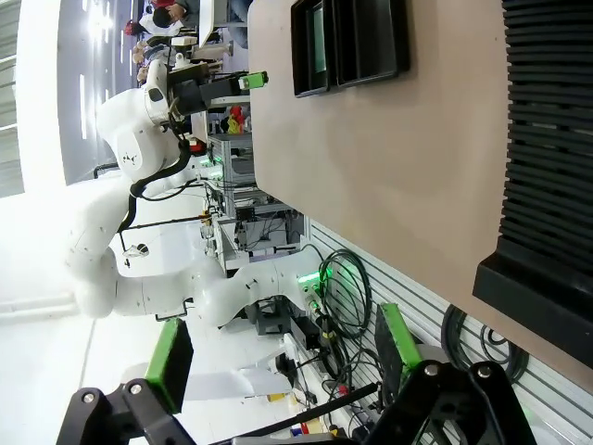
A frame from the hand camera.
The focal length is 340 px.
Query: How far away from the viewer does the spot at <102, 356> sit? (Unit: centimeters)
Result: 332.3 centimetres
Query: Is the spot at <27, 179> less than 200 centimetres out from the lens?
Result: no
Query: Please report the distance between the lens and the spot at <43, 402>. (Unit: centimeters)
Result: 245.5 centimetres
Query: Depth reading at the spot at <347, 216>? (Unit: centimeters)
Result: 54.7 centimetres
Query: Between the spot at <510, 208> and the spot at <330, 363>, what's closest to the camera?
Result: the spot at <510, 208>
